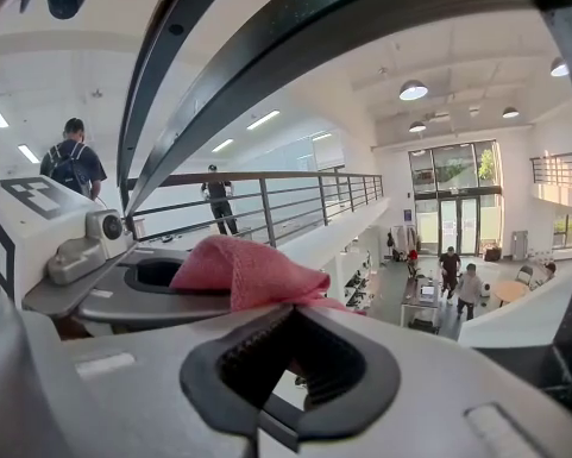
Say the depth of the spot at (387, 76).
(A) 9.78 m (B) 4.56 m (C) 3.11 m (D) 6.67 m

(C) 3.11 m

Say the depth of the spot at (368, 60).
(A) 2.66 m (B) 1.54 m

(A) 2.66 m

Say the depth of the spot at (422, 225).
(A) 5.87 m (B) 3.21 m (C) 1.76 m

(A) 5.87 m

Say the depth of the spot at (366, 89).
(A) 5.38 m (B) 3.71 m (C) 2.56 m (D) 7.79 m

(B) 3.71 m

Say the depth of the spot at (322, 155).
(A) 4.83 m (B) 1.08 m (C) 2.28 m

(A) 4.83 m

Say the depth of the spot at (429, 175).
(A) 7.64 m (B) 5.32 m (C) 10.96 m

(B) 5.32 m

